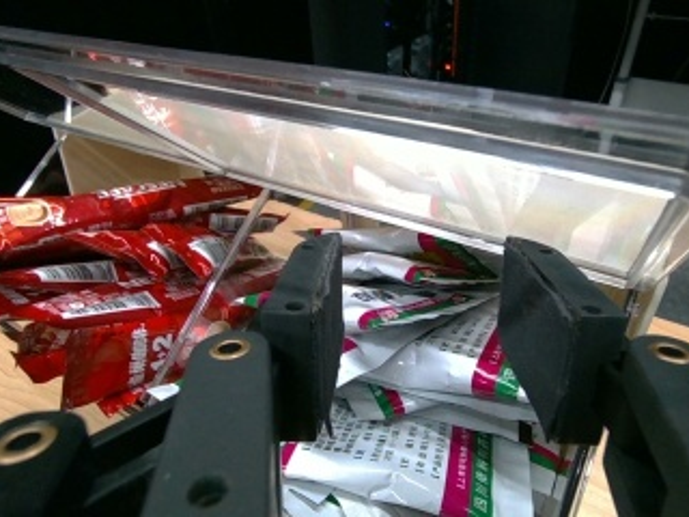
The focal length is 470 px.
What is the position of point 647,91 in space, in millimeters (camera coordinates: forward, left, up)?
(1456, -999, 553)

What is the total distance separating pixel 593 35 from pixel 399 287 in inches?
68.95

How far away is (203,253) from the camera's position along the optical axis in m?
0.18

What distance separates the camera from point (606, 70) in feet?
5.46

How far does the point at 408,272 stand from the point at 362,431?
0.173 ft

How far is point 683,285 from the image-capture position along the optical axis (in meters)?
1.27

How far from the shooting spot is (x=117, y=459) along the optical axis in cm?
6.5

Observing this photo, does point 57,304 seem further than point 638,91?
No

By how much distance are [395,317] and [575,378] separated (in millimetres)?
72

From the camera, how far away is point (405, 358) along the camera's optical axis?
0.479ft

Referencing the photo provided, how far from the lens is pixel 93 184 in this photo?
26.1cm

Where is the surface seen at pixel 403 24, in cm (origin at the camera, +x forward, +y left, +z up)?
(165.7, -21.4, 83.7)

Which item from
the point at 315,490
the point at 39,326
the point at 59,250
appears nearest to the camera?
the point at 315,490

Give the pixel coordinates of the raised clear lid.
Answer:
[414,138]

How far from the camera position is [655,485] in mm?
60

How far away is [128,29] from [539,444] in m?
1.20

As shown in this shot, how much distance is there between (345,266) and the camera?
169mm

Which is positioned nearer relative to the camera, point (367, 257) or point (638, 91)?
point (367, 257)
